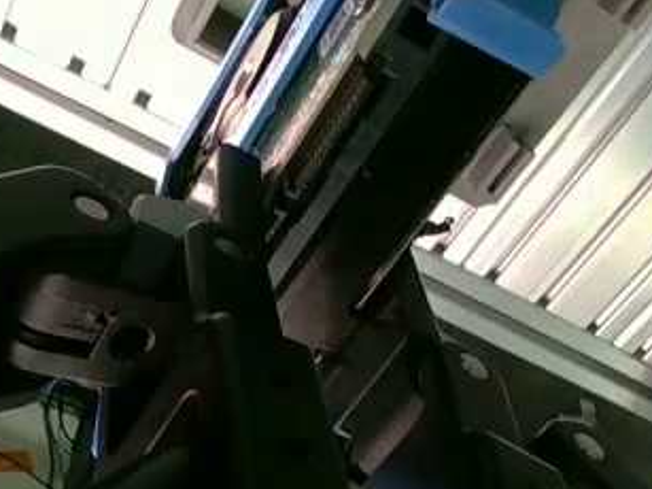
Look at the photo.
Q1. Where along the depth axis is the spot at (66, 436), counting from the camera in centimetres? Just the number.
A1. 141.9

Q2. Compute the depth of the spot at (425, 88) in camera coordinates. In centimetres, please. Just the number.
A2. 12.8

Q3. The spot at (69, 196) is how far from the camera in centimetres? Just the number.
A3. 11.0

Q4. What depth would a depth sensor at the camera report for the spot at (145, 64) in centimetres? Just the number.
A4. 45.8

